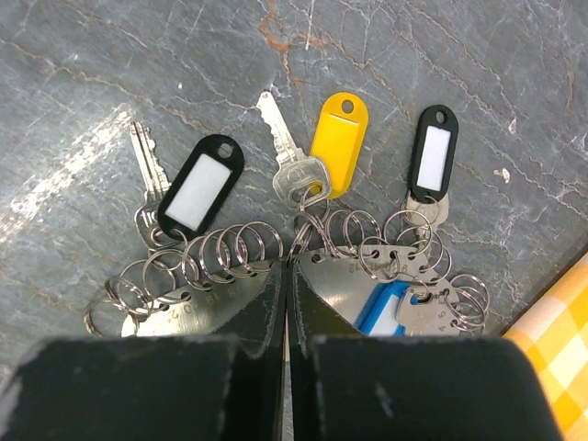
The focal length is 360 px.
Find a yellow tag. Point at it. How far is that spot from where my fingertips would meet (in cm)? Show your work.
Where the fingertips would meet: pixel (287, 271), depth: about 14.9 cm
Yellow tag: pixel (344, 118), depth: about 16.1 cm
Forward = object depth - fingertip depth = 16.1 - 14.9 = 1.2 cm
Right of the fingertips: about 2.5 cm
Down from the fingertips: about -6.7 cm
Total distance = sqrt(forward^2 + right^2 + down^2) = sqrt(1.2^2 + 2.5^2 + (-6.7)^2) = 7.3 cm
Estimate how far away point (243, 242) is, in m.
0.158
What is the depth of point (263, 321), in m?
0.088
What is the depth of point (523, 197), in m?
0.192
